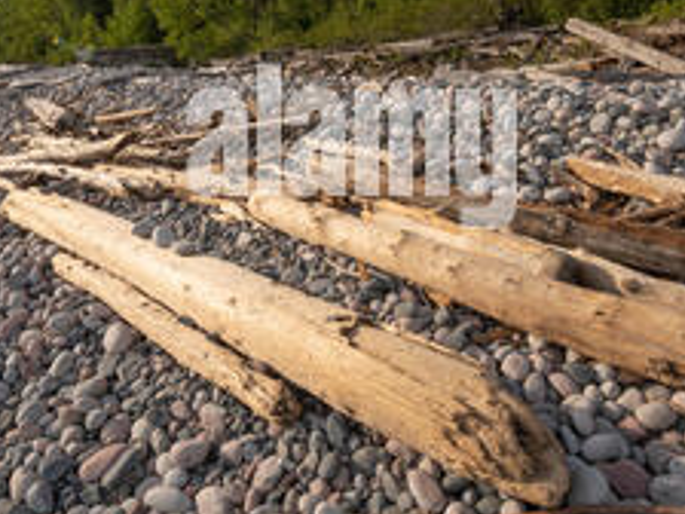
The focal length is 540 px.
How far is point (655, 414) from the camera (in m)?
2.25
